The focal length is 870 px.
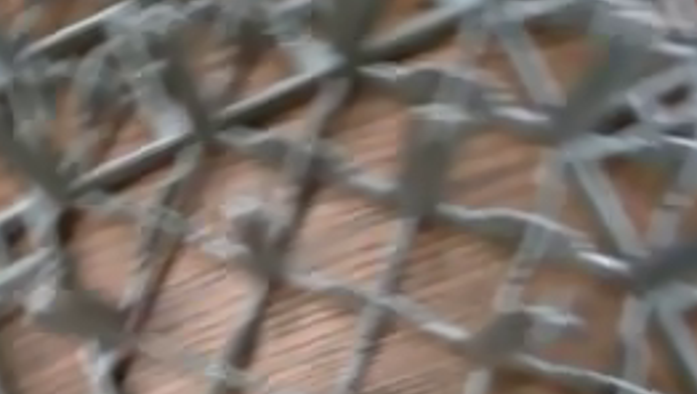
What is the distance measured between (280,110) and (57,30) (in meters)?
0.087

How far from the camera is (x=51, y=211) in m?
0.283

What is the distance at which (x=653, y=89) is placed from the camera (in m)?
0.294

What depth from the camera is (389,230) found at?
291 millimetres

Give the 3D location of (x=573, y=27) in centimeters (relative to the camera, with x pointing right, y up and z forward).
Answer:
(7.2, 5.5, 30.2)

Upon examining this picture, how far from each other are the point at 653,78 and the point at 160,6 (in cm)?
16.4

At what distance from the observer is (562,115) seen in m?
0.275

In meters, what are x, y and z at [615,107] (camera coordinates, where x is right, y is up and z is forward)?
(0.084, 0.028, 0.293)

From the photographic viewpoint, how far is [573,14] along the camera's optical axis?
0.966 ft

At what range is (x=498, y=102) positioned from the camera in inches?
11.45

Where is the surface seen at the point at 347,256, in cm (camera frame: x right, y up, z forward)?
(-0.1, -2.0, 28.9)

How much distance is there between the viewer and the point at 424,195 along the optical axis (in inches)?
11.23

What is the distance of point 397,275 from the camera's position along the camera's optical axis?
0.937 feet

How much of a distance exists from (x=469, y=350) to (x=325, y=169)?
7.5cm

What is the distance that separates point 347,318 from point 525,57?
10.3cm

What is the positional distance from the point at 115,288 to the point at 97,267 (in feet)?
0.033

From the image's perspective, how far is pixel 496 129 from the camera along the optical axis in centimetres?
30.1

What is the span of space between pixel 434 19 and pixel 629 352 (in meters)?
0.123
